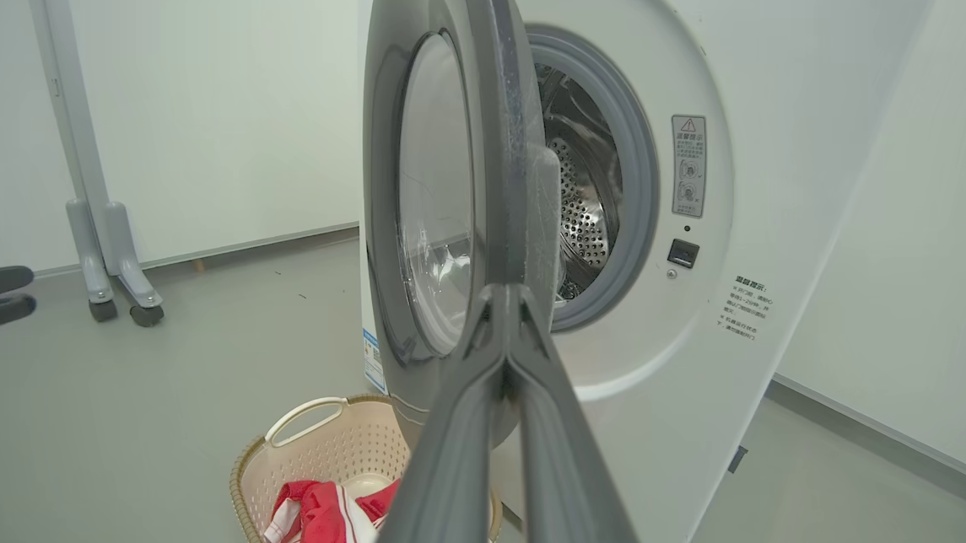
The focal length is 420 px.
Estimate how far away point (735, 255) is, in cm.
29.8
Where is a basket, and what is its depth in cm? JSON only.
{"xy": [349, 451], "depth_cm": 58.3}
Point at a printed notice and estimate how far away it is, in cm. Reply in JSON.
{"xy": [747, 306], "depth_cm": 30.1}
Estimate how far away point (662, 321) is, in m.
0.36
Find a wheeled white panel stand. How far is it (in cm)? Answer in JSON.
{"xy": [147, 312], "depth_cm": 88.5}
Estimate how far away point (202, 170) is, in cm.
96.1
